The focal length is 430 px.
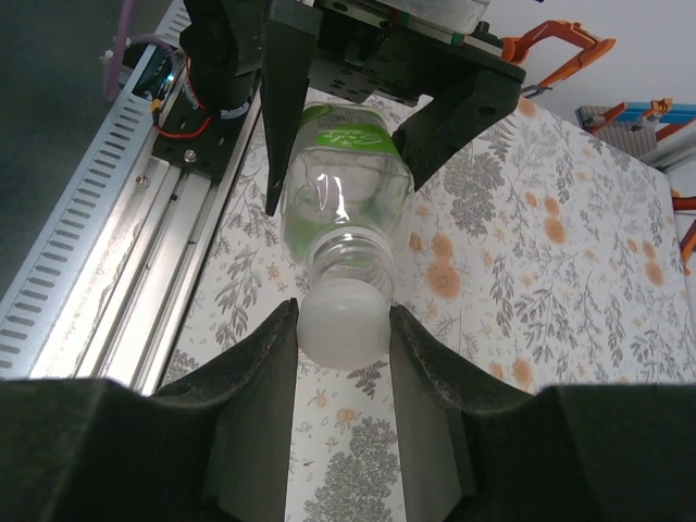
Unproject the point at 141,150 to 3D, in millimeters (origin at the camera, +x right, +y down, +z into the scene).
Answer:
(-202, -106, 412)

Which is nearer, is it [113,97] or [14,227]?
[14,227]

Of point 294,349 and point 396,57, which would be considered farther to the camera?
point 396,57

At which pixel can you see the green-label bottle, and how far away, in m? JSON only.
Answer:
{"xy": [346, 196], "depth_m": 0.182}

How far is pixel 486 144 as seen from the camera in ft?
2.012

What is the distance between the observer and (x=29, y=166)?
369mm

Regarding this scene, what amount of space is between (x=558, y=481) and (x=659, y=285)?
30.58 inches

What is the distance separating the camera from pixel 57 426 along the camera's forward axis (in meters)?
0.032

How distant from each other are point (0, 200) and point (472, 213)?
19.42 inches

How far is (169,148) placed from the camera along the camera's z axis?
0.414 metres

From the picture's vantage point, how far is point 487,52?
17.3cm

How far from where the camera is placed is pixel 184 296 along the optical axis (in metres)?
0.383

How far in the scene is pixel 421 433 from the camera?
0.085 metres

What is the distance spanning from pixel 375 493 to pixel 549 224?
430 millimetres

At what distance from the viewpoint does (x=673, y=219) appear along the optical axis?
0.742 metres

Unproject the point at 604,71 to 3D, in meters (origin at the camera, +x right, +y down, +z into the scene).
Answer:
(0.416, -0.309, 0.694)

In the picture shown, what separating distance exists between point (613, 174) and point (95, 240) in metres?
0.760

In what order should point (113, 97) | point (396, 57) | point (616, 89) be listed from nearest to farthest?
point (396, 57), point (113, 97), point (616, 89)
